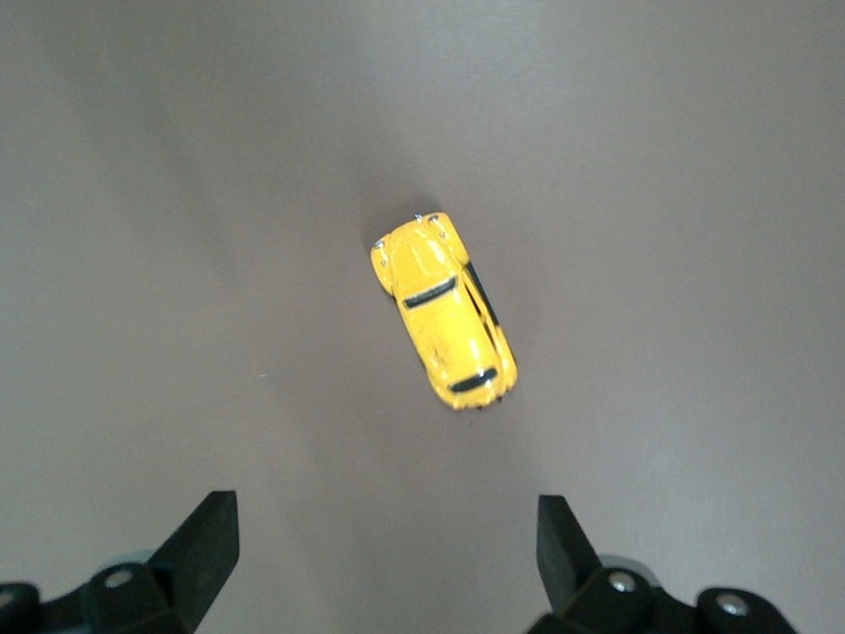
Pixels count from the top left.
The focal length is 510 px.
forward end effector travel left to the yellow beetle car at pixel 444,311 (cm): 9.5
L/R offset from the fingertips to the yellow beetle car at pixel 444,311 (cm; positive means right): 2.1
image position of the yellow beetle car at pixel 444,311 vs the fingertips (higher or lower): higher
